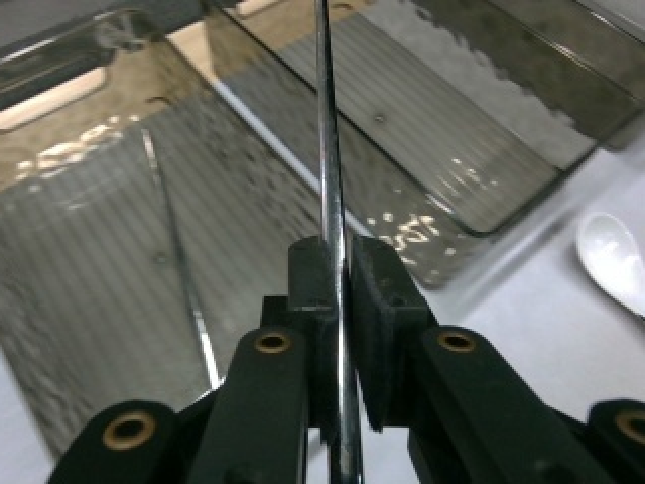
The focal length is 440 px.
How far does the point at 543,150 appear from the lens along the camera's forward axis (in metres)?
0.34

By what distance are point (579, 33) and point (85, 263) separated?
373 mm

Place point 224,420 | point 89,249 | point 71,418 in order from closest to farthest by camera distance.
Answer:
point 224,420
point 71,418
point 89,249

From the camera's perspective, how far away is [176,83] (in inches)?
11.88

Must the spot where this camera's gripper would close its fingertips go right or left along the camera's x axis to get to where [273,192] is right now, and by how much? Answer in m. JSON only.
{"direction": "left", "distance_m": 0.035}

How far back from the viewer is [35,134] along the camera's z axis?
299mm

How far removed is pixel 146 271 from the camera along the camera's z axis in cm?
27.3

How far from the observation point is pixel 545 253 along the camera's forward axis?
303 millimetres

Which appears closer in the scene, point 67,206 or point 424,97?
point 67,206

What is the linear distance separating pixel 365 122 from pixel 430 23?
3.82 inches

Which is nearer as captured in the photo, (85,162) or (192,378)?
(192,378)

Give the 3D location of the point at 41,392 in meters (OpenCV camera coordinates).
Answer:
(-0.120, 0.064, 0.180)

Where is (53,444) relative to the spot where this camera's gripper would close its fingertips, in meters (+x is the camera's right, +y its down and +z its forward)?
(-0.106, 0.069, 0.046)

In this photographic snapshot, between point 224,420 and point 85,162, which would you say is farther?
point 85,162

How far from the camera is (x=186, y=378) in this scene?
9.64 inches

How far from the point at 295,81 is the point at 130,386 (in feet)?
0.66

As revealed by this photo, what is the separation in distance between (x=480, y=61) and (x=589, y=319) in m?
0.20

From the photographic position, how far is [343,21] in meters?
0.40

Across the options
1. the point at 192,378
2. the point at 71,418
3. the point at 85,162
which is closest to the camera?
the point at 71,418

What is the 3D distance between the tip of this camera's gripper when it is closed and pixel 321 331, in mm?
40

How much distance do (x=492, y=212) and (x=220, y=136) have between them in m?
0.20

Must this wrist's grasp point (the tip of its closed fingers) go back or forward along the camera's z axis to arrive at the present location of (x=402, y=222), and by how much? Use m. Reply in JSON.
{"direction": "forward", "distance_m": 0.144}

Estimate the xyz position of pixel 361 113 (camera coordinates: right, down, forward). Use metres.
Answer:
(0.030, -0.101, 0.346)

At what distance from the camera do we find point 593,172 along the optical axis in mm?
339

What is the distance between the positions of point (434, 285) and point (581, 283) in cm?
10.4

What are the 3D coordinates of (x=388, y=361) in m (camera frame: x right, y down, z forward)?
(0.011, 0.021, 0.076)

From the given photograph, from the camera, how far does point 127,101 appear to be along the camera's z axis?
0.33m
